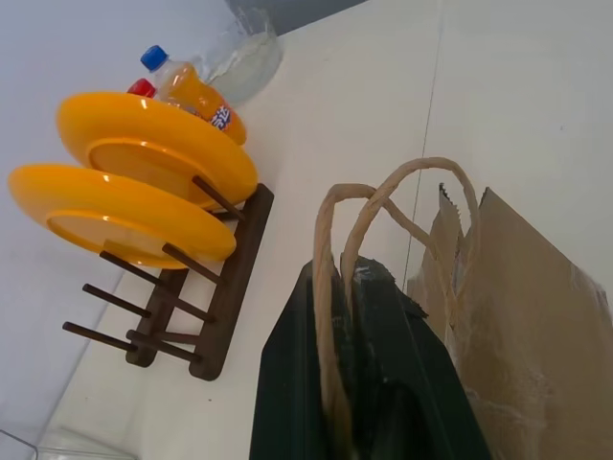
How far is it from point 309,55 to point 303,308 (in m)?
0.549

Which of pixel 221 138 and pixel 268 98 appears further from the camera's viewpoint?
pixel 268 98

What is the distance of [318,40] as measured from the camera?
557 millimetres

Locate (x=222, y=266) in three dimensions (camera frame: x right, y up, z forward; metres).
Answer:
(-0.084, -0.035, 0.381)

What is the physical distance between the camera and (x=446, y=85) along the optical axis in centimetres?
37.4

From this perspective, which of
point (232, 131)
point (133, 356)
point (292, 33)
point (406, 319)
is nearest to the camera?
point (406, 319)

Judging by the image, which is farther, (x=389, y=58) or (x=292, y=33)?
(x=292, y=33)

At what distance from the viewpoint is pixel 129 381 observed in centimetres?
39.3

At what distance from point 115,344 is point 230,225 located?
16.4 cm

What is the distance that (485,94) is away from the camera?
13.50 inches

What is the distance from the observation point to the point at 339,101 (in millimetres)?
452

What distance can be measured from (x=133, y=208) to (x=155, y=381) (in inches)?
7.82

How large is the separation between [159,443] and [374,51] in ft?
1.595

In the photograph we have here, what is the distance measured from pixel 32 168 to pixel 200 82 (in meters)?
0.249

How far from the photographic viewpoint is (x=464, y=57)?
1.252ft

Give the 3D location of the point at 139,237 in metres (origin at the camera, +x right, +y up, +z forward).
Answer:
(-0.135, -0.004, 0.305)

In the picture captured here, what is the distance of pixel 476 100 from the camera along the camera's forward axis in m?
0.345

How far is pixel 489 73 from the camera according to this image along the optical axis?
0.352 meters

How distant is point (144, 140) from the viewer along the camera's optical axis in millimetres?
302

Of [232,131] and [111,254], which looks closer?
[111,254]

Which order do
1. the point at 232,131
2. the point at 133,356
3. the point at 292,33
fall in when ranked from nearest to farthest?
1. the point at 133,356
2. the point at 232,131
3. the point at 292,33

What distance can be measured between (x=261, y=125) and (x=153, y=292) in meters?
0.259

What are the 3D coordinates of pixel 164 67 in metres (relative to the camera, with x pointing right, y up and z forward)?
(-0.160, 0.186, 0.423)
